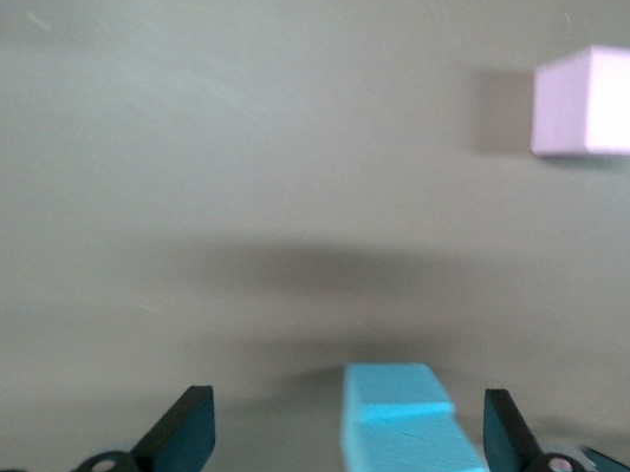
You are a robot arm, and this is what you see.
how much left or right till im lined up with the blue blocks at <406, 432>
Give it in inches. 1 inch to the right.
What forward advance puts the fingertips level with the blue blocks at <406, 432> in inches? Roughly 4 inches ahead of the tips.
